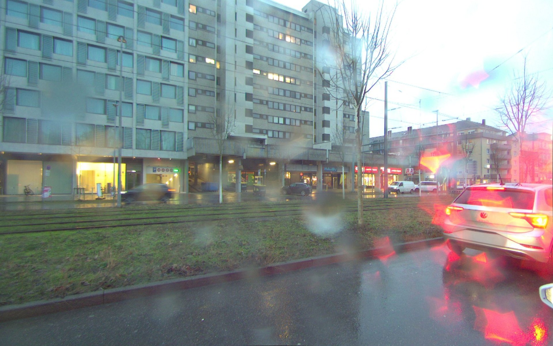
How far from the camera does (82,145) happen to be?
3055cm

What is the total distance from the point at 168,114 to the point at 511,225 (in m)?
36.1

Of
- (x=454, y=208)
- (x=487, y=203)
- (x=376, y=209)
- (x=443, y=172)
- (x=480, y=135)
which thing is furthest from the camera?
(x=480, y=135)

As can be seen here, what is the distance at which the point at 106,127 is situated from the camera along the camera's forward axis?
31933 millimetres

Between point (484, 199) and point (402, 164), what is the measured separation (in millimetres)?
57607

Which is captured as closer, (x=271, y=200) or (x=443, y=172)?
(x=271, y=200)

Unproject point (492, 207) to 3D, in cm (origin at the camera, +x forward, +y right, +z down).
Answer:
(498, 376, 55)

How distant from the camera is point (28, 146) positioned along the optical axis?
28297 mm

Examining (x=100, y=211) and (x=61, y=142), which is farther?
(x=61, y=142)

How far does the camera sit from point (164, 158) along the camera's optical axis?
3690cm

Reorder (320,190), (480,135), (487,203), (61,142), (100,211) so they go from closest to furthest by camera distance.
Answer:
(487,203) → (100,211) → (61,142) → (320,190) → (480,135)

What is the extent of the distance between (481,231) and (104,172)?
3734 centimetres

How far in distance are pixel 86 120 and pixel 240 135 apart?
2137cm

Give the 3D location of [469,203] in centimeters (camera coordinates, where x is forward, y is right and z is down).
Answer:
(519, 350, 49)

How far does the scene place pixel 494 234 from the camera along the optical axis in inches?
191

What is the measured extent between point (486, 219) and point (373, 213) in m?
5.65

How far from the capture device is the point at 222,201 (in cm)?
1703

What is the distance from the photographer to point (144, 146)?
112 feet

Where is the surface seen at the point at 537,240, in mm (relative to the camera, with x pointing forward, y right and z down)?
(4470, 4087, 983)

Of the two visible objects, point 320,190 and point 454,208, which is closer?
point 454,208

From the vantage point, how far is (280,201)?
658 inches

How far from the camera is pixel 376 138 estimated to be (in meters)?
40.1

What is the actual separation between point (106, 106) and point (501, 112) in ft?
116
